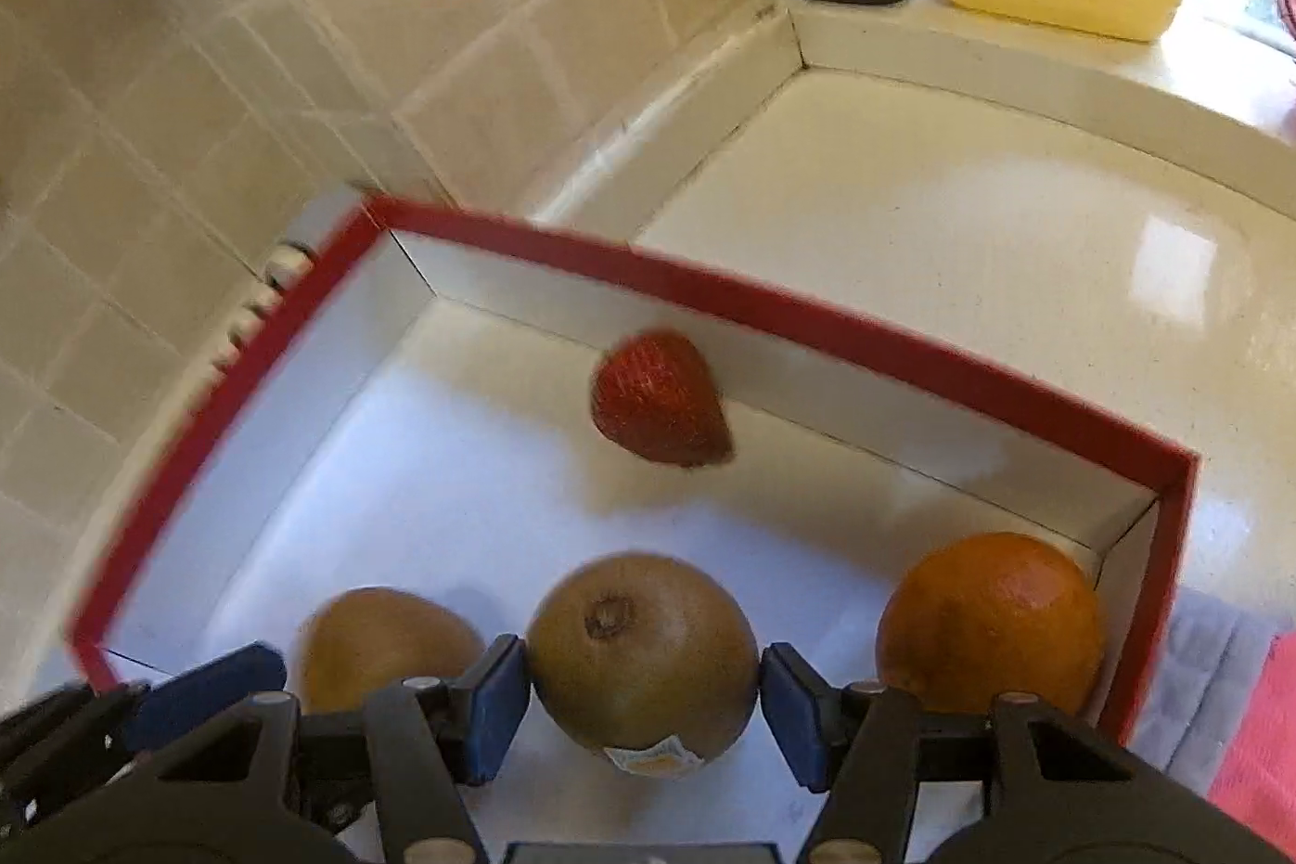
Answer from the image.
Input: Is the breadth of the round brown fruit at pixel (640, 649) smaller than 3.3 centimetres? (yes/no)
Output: no
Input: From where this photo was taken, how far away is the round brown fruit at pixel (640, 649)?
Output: 118 millimetres
